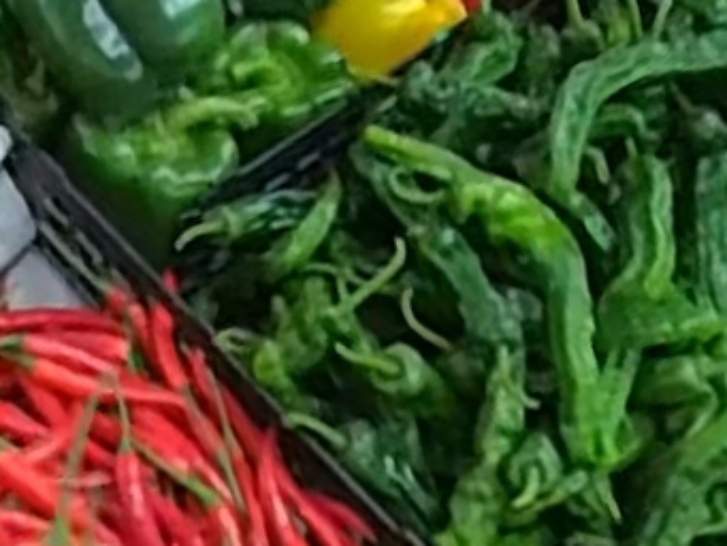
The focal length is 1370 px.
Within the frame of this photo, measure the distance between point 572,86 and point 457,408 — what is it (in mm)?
161

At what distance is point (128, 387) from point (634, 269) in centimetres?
22.9

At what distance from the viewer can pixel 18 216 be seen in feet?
2.21

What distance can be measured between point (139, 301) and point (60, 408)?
73 millimetres

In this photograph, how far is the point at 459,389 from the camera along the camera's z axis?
602mm

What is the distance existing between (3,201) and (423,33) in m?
0.25

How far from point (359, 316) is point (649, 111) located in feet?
0.62

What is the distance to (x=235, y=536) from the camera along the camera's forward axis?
538mm

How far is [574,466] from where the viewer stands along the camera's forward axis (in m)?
0.59

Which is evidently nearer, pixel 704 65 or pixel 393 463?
pixel 393 463

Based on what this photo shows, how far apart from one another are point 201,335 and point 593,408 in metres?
0.17

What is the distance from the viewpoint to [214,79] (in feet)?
2.31

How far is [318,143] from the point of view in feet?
2.34

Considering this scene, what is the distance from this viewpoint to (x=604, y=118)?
0.64 metres

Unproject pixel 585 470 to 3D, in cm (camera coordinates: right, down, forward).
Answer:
(9.2, 8.3, 59.2)

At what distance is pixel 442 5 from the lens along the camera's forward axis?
2.631ft

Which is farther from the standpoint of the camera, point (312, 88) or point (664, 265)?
point (312, 88)

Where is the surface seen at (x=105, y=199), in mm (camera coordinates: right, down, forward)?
(-122, -35, 636)

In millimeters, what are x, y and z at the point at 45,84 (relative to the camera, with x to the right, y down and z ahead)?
(-156, -93, 659)

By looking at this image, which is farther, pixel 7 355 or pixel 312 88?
pixel 312 88

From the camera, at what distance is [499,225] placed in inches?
24.35
